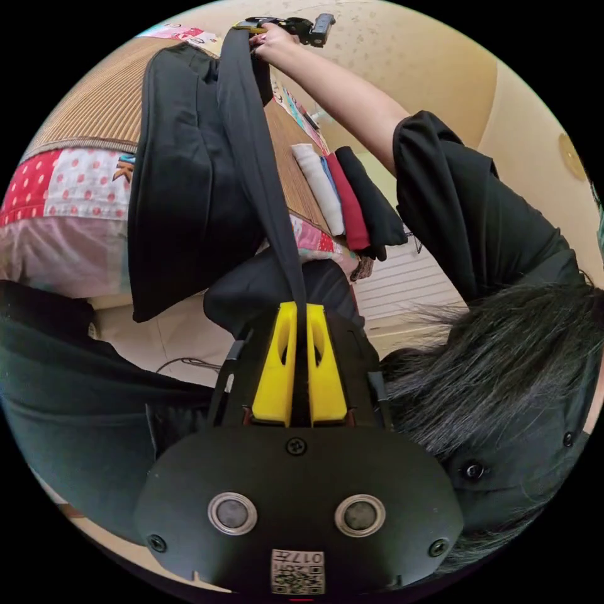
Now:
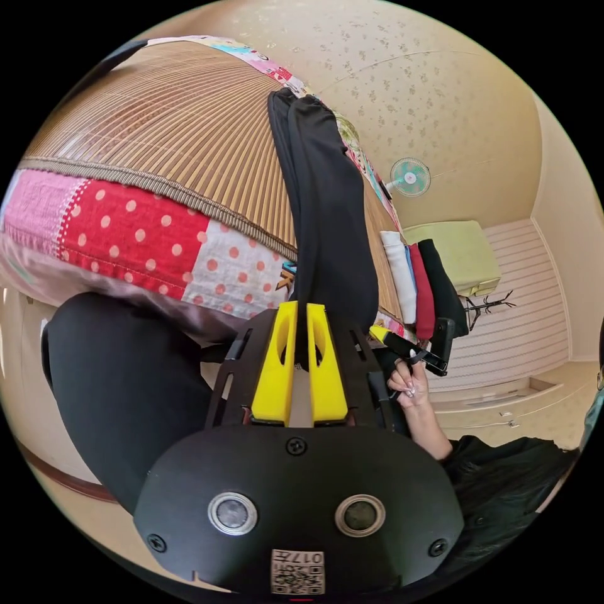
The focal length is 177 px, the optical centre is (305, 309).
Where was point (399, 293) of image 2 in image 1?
[320, 204]
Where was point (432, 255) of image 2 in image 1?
[351, 161]
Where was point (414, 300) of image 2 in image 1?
[338, 210]
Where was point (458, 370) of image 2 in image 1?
[412, 294]
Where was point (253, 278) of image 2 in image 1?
[89, 176]
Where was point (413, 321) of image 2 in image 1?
[341, 232]
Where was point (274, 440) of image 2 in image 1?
on the gripper
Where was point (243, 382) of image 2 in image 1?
on the gripper
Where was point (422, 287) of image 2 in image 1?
[346, 195]
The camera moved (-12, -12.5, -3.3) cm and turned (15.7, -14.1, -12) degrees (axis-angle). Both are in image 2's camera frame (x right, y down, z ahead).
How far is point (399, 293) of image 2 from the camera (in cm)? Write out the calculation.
In image 1: (320, 204)
Lens distortion: too large to triangulate
Estimated depth ≈ 69.1 cm
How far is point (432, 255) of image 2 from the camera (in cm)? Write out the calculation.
In image 1: (351, 161)
Lens distortion: too large to triangulate
Estimated depth ≈ 64.2 cm
